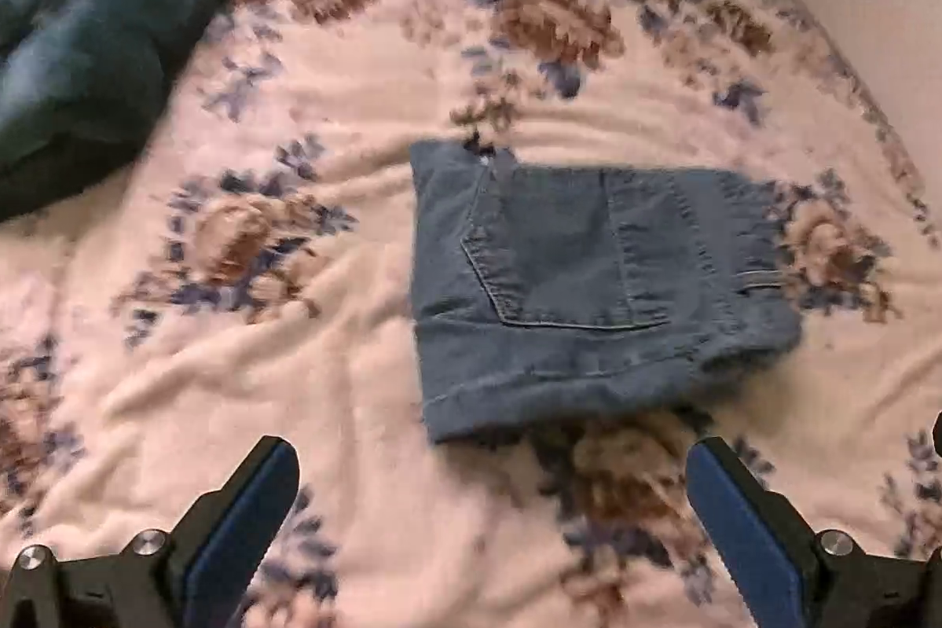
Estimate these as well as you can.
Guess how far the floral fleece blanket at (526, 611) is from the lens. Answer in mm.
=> 271 mm
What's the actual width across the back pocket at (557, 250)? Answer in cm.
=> 14.0 cm
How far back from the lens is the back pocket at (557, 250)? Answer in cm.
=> 33.4 cm
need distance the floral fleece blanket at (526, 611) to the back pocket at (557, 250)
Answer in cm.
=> 24.9 cm
